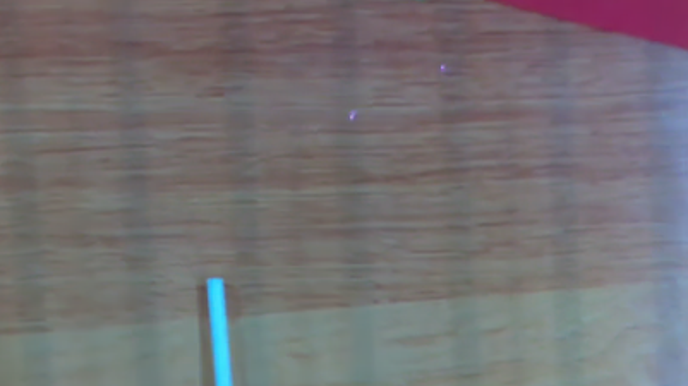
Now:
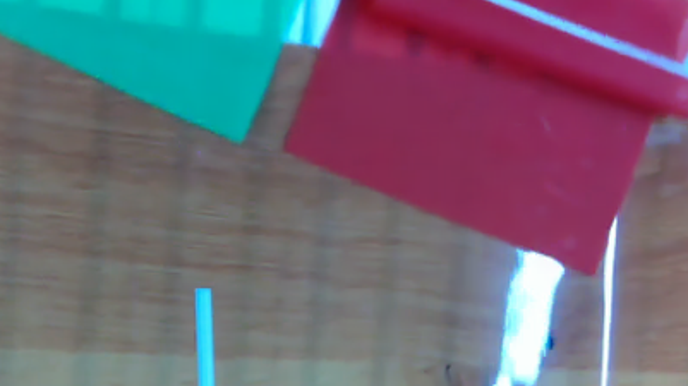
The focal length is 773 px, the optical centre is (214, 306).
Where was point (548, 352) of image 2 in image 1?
out of view
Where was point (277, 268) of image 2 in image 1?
[499, 165]
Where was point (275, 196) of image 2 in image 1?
[483, 64]
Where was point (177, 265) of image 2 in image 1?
[359, 180]
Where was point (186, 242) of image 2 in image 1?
[367, 147]
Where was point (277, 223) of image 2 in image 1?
[491, 102]
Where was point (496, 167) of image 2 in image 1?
out of view
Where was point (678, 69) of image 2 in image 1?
out of view
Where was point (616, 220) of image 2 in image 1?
out of view
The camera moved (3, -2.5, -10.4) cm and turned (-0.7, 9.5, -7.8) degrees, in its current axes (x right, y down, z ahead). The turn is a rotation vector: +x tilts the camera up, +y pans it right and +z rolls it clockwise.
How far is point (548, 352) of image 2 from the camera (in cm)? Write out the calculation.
In image 1: out of view, so can't triangulate
Depth ~ 44.8 cm
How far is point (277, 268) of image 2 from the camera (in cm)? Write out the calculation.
In image 1: (499, 165)
Lens distortion: small
Corrected for the turn = (499, 165) rotated by (0.7, -9.5, 7.8) degrees = (377, 192)
Shift in x = 377 - 277 = 100 px
Pixels from centre = 377 - 214 = 163 px
Depth = (focal length * move right - pixels from centre * move ahead) / shift = (773 * 3 - 163 * (-10.4)) / 100 = (2319 - (-1695.2)) / 100 = 4014.2 / 100 = 40.1 cm
